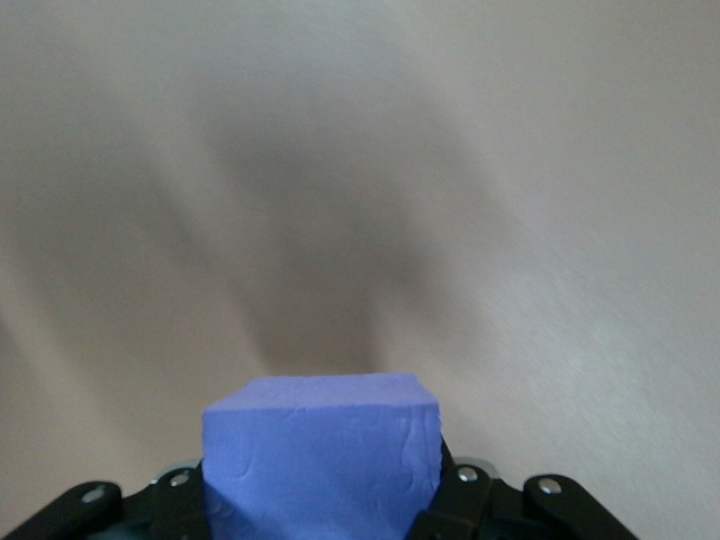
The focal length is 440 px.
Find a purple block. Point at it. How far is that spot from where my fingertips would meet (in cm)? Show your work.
Where the fingertips would meet: at (334, 430), depth: about 16.4 cm
Purple block: at (313, 458), depth: about 10.4 cm
Forward = object depth - fingertip depth = 10.4 - 16.4 = -6.0 cm
Right of the fingertips: about -0.1 cm
Down from the fingertips: about -1.5 cm
Total distance = sqrt(forward^2 + right^2 + down^2) = sqrt((-6.0)^2 + (-0.1)^2 + (-1.5)^2) = 6.2 cm
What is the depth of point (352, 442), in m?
0.105
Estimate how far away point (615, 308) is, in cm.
21.4
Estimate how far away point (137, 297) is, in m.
0.262
